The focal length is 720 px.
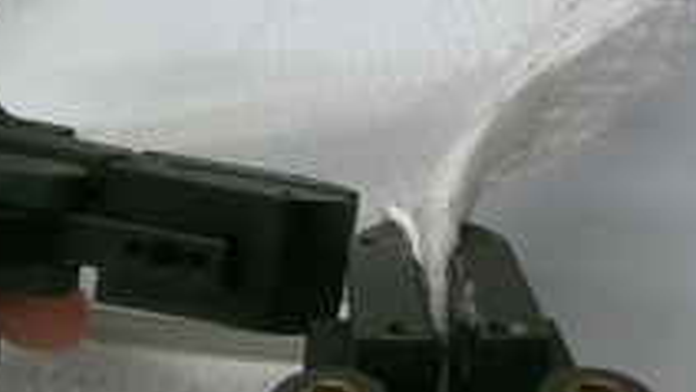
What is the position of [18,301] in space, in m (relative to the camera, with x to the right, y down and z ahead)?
(-0.061, 0.020, 0.135)

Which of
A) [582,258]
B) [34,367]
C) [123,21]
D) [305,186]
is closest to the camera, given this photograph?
[305,186]

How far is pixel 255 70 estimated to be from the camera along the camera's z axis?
27.1 centimetres

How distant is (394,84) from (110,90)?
0.128 meters

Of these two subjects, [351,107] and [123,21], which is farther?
[123,21]

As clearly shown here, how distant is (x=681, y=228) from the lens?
165 millimetres

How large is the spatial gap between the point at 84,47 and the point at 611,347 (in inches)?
10.75

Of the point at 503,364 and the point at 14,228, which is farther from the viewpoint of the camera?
the point at 14,228

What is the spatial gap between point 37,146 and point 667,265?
0.437 ft

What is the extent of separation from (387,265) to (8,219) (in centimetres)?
5.8

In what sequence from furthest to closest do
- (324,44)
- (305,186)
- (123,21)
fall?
(123,21), (324,44), (305,186)

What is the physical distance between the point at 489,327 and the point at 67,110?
264 millimetres

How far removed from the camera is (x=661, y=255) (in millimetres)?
162

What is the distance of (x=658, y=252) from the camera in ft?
0.534

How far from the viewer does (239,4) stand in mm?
308

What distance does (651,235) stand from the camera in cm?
16.6

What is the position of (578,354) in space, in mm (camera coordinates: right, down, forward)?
(50, 34, 151)

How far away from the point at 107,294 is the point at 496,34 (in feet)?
0.528

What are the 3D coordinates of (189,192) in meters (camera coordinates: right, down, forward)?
(-0.024, 0.000, 0.113)

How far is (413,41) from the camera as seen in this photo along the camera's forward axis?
24.8 centimetres

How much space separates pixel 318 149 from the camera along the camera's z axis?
0.745 ft

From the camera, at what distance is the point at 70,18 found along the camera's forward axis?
0.362 m

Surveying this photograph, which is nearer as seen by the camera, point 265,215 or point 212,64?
point 265,215
